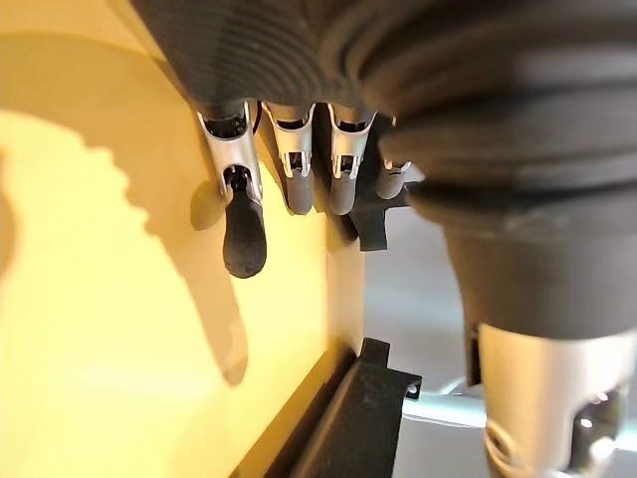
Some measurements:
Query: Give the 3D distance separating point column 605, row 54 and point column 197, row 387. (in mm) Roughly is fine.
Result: The real-world distance between point column 605, row 54 and point column 197, row 387 is approximately 115mm.
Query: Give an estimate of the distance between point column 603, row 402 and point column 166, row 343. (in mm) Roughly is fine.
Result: A string stretched from point column 603, row 402 to point column 166, row 343 would measure 100mm.
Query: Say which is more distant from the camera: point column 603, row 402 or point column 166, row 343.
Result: Of point column 603, row 402 and point column 166, row 343, the camera is farther from point column 166, row 343.
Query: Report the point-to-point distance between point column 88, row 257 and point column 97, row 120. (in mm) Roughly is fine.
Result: The straight-line distance between point column 88, row 257 and point column 97, row 120 is 28mm.
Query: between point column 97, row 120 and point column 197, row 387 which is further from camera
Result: Between point column 97, row 120 and point column 197, row 387, the more distant from the lens is point column 197, row 387.
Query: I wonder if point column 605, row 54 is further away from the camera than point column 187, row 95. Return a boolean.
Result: false
